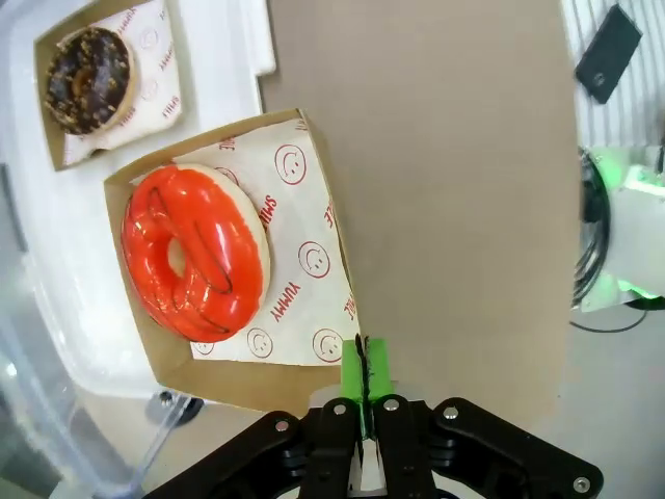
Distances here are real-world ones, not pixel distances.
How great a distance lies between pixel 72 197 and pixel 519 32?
421 mm

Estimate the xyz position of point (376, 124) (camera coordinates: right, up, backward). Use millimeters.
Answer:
(34, 100, -276)

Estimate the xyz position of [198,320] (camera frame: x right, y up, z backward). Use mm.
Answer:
(-62, -30, -167)

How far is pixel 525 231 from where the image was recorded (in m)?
0.299

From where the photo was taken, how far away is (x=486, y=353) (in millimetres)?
341

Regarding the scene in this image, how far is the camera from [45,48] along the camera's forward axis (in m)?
0.225

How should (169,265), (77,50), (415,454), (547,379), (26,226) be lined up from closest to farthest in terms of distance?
1. (415,454)
2. (169,265)
3. (77,50)
4. (26,226)
5. (547,379)

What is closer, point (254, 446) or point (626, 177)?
point (254, 446)

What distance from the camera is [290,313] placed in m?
0.187

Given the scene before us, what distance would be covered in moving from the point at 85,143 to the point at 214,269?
0.714ft

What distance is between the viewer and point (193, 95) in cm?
26.5

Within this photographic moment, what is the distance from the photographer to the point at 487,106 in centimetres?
26.7

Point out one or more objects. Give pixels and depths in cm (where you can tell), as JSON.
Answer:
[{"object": "brown table", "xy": [456, 156], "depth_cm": 28.1}, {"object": "paper-lined cardboard tray", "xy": [249, 383]}, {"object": "red-glazed donut", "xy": [195, 256], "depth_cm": 15.8}]

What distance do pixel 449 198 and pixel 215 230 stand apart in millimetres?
204

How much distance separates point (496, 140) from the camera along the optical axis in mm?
275

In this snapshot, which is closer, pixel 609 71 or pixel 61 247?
pixel 61 247

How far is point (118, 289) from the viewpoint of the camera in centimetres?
32.7

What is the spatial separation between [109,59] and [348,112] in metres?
0.197
